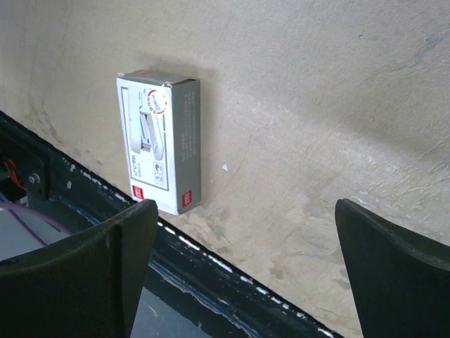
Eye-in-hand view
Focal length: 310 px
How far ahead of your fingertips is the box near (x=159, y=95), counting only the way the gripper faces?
9.6 cm
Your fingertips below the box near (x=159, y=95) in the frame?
yes
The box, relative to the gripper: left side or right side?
left
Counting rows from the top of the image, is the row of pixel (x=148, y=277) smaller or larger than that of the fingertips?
larger
